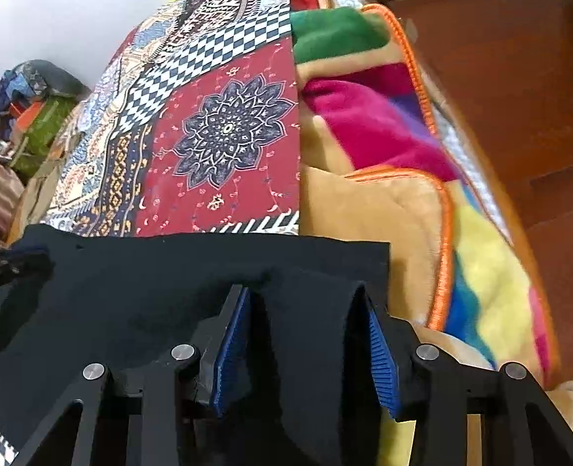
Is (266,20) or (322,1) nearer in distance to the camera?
(266,20)

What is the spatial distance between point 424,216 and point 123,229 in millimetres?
259

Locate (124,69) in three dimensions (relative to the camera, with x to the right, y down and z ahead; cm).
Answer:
(-37.2, -36.5, 54.6)

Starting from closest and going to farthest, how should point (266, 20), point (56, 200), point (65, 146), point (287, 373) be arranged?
point (287, 373)
point (266, 20)
point (56, 200)
point (65, 146)

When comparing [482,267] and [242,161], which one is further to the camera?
[242,161]

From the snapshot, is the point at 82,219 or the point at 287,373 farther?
the point at 82,219

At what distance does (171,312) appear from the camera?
149 millimetres

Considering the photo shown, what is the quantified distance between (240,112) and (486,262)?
9.24 inches

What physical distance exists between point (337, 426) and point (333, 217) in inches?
4.99

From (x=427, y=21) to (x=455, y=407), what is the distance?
1498mm

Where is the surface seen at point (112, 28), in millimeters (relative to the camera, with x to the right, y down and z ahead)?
(-962, -1092, 1177)

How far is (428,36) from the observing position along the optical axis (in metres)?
0.97

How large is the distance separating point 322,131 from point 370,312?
0.571 ft

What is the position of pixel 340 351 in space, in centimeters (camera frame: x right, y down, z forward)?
(1.9, 4.3, 10.3)

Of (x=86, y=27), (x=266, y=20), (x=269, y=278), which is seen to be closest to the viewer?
(x=269, y=278)

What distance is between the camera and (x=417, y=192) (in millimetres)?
192

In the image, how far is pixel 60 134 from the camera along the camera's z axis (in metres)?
1.01

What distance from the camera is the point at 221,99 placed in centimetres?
26.7

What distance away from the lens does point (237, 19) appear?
13.33 inches

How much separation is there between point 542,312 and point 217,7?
1.989ft

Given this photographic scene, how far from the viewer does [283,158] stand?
211mm

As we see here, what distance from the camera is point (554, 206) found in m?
0.55

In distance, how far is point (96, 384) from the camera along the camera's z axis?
0.198 feet
